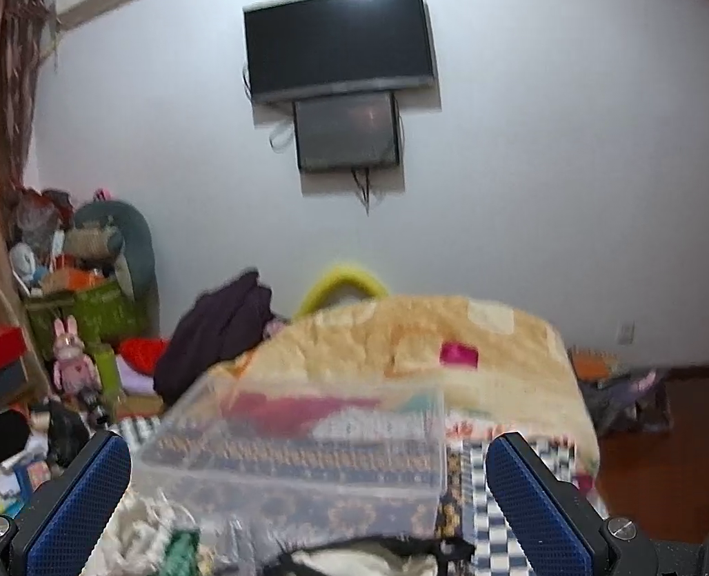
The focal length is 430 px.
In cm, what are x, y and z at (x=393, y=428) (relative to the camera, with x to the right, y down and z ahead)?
(4.3, 14.6, 43.1)

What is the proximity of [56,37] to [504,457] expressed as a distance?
2706 mm

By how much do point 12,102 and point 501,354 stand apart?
2.447 m

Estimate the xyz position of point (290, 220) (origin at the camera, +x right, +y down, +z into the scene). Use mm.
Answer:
(-266, -285, 1763)

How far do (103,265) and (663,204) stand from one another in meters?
2.542

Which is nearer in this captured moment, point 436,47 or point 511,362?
point 511,362

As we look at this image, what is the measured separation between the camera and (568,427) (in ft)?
2.092

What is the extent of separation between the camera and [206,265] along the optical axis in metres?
1.861

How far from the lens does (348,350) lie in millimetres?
947

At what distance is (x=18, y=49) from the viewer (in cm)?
147.6

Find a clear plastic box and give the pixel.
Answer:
[305, 454]

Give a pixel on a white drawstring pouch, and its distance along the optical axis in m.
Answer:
(125, 552), 0.218 m

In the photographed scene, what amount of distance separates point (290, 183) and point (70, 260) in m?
1.056

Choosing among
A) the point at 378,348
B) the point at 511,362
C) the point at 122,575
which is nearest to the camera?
the point at 122,575

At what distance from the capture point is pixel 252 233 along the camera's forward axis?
1.797 metres

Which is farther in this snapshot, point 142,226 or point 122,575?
point 142,226

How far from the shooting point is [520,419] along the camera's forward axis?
661 mm

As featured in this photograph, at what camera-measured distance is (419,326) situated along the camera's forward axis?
954mm

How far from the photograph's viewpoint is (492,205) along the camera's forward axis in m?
1.631
